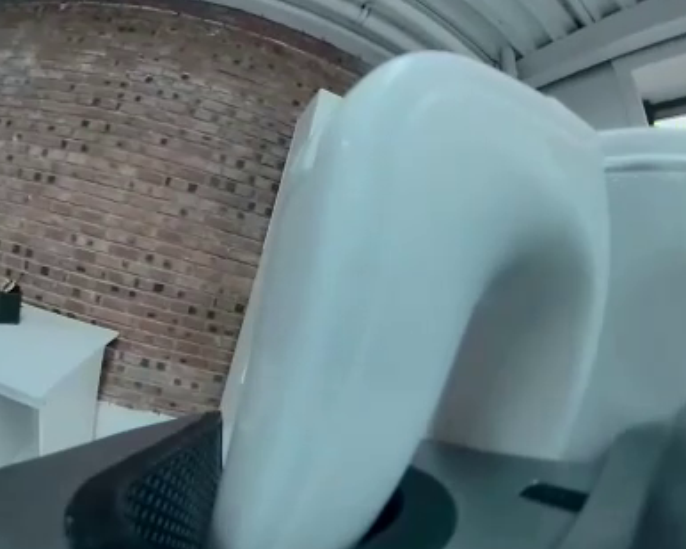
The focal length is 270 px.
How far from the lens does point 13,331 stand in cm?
45.4

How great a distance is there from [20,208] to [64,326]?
642 millimetres

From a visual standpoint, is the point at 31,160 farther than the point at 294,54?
No

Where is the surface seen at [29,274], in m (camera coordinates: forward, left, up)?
(0.678, 1.382, 0.005)

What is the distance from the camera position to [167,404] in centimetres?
103.0

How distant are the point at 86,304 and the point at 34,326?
0.902 feet

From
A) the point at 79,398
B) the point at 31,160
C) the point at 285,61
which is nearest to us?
the point at 79,398

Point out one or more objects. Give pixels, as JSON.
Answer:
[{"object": "curved white kettle handle", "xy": [398, 354]}]

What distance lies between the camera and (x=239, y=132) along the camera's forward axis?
3.775 ft

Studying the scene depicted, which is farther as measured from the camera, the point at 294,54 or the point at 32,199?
the point at 294,54

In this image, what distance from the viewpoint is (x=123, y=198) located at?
902 mm

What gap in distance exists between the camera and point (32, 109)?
616 millimetres

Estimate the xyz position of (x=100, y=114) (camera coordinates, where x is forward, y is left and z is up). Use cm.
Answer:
(81.2, 107.8, 79.7)

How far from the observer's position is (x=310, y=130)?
3.217ft

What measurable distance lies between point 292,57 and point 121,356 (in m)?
1.836

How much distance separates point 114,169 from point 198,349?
94.7 centimetres

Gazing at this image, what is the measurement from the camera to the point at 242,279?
1.188 m

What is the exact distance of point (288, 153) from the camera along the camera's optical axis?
4.158 feet
